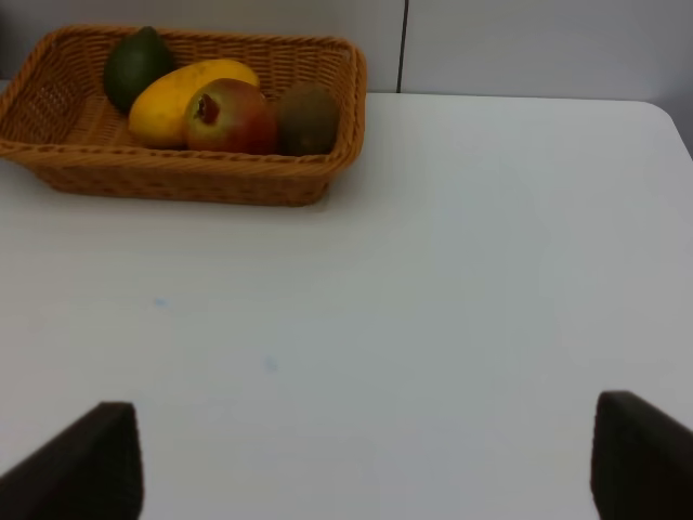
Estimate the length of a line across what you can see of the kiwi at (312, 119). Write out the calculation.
Physical size ≈ 5.2 cm
Opposite edges: (277, 119), (338, 119)
Apparent size = 338 - 277 = 61 px
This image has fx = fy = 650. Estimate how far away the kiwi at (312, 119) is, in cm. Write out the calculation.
Distance from the camera = focal length · physical size / apparent size = 650 · 5.2 / 61 = 55.4 cm
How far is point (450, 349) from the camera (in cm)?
46.1
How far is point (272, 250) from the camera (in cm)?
52.3
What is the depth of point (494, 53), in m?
0.644
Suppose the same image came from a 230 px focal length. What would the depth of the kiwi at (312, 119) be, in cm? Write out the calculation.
Distance from the camera = focal length · physical size / apparent size = 230 · 5.2 / 61 = 19.6 cm
